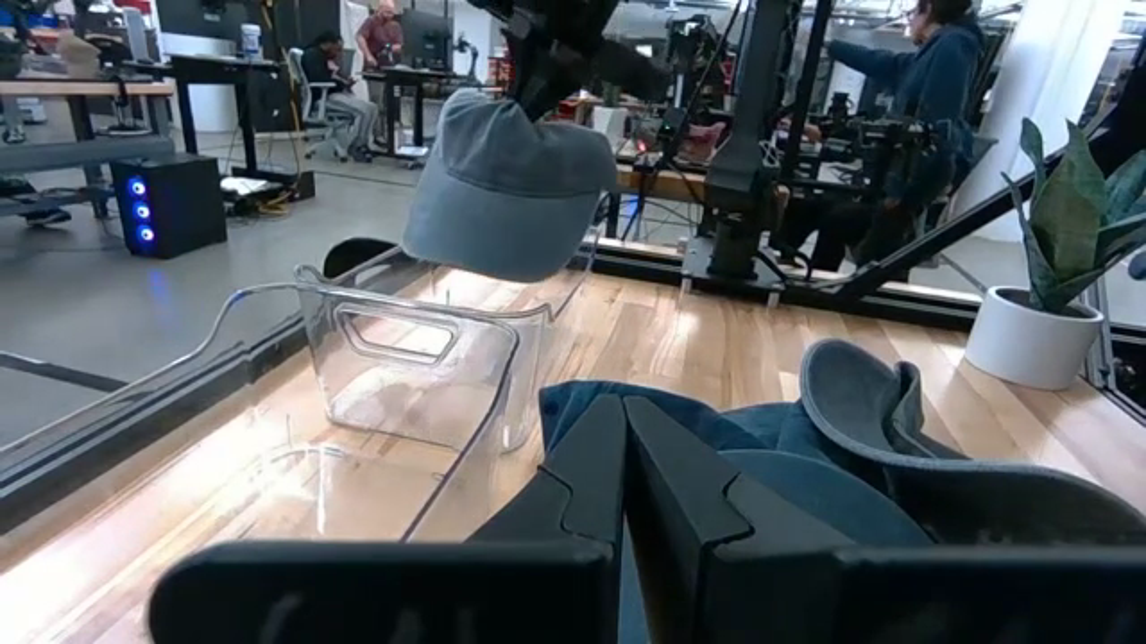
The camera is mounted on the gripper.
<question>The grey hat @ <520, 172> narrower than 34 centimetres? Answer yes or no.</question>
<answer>yes</answer>
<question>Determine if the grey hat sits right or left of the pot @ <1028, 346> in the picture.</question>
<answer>left</answer>
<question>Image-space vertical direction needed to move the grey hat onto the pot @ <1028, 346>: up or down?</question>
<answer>down</answer>
